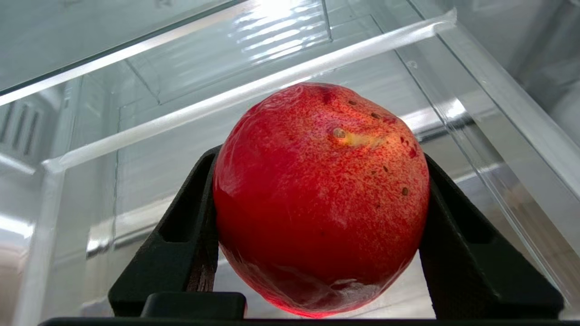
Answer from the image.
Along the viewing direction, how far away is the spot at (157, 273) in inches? 2.7 inches.
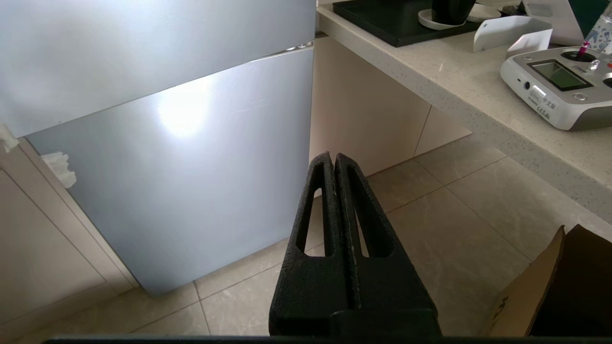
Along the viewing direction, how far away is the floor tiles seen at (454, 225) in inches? 52.3 inches.
